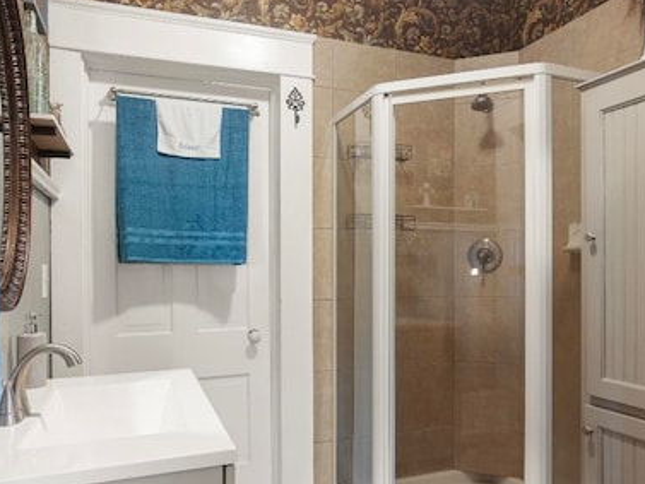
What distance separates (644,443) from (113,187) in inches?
82.0

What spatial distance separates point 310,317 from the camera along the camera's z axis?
2.47 metres

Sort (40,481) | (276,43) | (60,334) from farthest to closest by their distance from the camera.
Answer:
(276,43) → (60,334) → (40,481)

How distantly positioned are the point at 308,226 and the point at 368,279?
1.27 feet

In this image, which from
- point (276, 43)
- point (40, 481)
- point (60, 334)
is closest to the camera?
point (40, 481)

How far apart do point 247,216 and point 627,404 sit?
1.60 meters

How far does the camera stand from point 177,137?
2.38 metres

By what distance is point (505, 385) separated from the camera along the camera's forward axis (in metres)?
2.08

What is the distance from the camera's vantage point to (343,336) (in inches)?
97.5

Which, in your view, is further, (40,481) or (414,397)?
(414,397)

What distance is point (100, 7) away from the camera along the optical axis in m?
2.27

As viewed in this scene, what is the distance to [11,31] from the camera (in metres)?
1.34

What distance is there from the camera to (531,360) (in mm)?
1910

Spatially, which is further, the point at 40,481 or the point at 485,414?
the point at 485,414

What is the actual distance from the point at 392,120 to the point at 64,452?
68.2 inches

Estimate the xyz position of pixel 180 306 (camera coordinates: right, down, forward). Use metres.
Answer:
(-0.59, 0.28, 2.42)

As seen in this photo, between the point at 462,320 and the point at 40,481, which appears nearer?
the point at 40,481

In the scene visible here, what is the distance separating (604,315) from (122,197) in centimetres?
178

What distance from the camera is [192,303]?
243 centimetres

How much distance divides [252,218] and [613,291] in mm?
1502

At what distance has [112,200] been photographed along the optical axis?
2364mm

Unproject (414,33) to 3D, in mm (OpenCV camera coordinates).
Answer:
(445, -989, 2797)

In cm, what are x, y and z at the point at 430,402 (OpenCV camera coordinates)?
(45, 67, 231)
